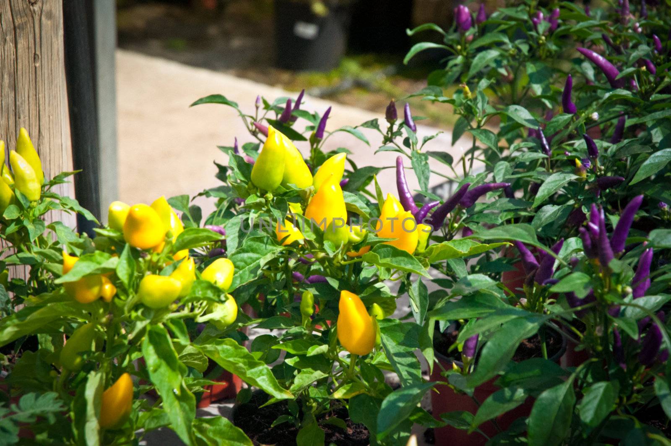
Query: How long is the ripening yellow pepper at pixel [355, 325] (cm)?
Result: I'd guess 4 centimeters.
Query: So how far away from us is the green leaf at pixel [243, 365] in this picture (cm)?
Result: 68 centimeters from the camera.
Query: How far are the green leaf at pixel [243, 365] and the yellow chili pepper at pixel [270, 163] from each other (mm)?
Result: Roughly 138 millimeters.
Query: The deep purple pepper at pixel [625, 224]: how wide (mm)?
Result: Close to 9 millimeters.
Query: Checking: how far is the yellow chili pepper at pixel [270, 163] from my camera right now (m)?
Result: Maybe 0.71 meters.
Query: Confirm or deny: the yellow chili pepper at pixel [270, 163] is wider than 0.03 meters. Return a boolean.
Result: false
